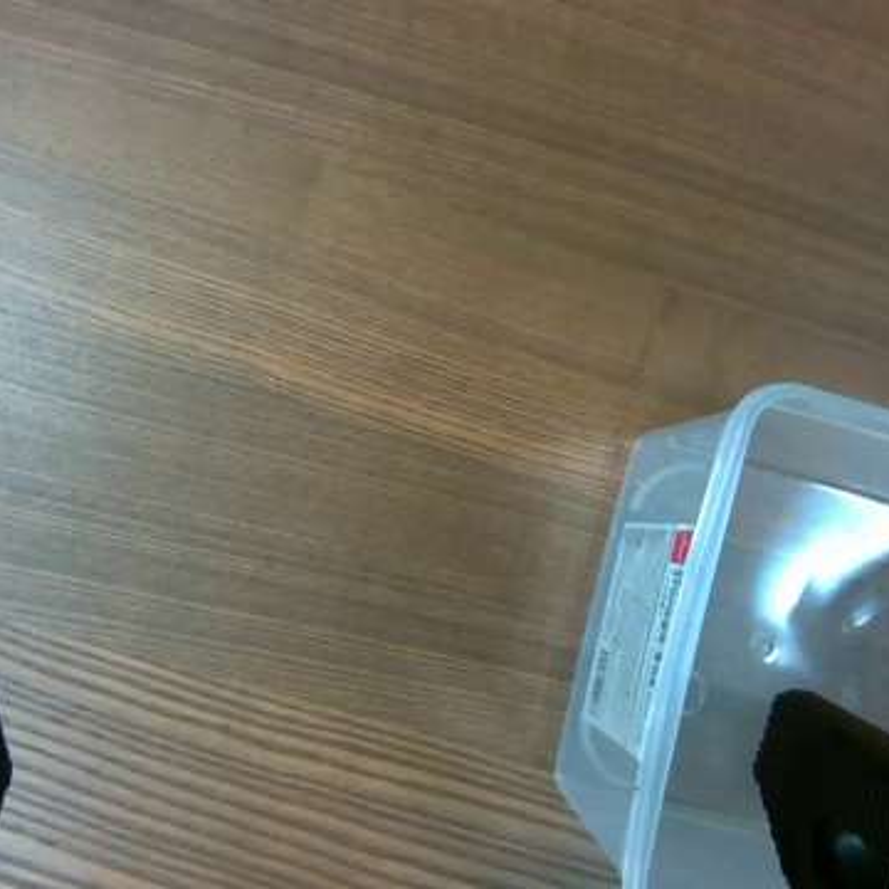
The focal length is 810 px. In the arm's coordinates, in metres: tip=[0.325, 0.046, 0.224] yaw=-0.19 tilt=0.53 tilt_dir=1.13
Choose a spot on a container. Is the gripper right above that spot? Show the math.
Container: pixel (863, 556)
Spot straight below the gripper: (301, 560)
Error right in the picture ~ 0.260 m
Error up in the picture ~ 0.000 m
Picture right, in the arm's axes = (cos(yaw), sin(yaw)) = (cos(-0.19), sin(-0.19)) = (0.982, -0.189)
Picture up, in the arm's axes = (-sin(yaw), cos(yaw)) = (0.189, 0.982)
Move = error right * picture right + error up * picture up = 0.260 * (0.982, -0.189) + 0.000 * (0.189, 0.982) = (0.255, -0.049) m
Goal = tip + move = (0.325, 0.046) + (0.255, -0.049) = (0.580, -0.003) m
Distance to move = sqrt(0.255**2 + (-0.049)**2) = 0.260 m
Lined up (within 0.02 m)? 0.260 >= 0.02, so no
